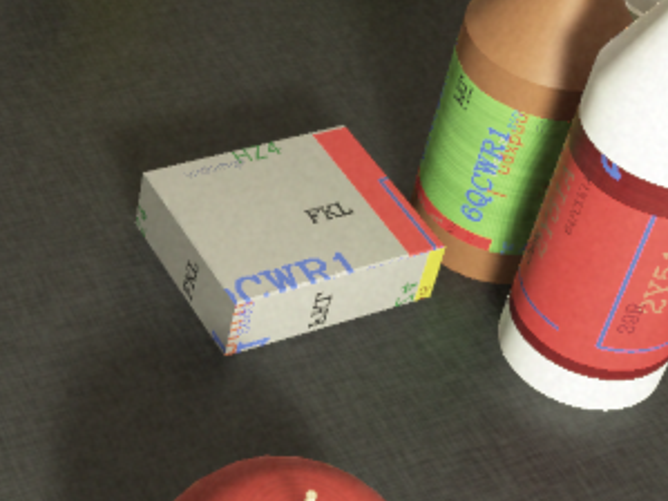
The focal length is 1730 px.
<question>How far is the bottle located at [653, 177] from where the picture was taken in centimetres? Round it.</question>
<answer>54</answer>
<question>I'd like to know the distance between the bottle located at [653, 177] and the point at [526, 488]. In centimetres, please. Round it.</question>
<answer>11</answer>
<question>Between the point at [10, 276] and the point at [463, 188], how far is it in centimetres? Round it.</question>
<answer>17</answer>
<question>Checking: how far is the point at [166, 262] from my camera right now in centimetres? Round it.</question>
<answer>62</answer>
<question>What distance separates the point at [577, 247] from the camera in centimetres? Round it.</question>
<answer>57</answer>
